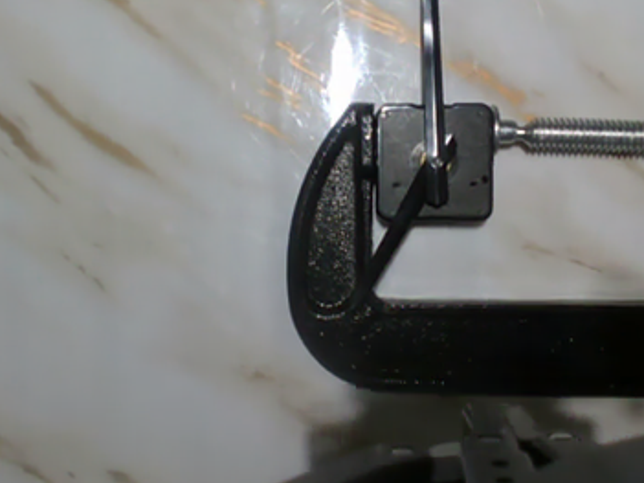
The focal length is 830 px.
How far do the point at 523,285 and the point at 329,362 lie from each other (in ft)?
0.345

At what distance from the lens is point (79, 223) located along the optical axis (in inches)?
16.58

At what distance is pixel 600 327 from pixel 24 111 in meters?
0.304

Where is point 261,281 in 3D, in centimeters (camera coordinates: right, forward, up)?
(-3.0, 41.9, -2.0)

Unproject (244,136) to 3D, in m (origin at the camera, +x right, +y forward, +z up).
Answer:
(-0.038, 0.416, 0.052)

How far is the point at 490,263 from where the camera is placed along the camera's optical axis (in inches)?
16.30

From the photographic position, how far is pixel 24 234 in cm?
42.2

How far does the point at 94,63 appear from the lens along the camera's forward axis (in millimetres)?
417

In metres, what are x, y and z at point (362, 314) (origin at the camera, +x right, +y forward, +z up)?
(0.020, 0.408, -0.036)

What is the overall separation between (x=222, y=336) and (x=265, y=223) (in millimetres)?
61

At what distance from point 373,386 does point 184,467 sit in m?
0.105

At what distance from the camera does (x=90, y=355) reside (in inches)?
16.68

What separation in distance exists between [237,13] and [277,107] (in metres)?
0.050

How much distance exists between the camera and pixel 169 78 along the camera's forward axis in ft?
1.364

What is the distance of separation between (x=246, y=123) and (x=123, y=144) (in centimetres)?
6.2

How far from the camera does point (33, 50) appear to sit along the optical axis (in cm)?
41.8

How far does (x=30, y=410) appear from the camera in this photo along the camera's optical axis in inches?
16.78

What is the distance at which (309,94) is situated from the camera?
0.413m
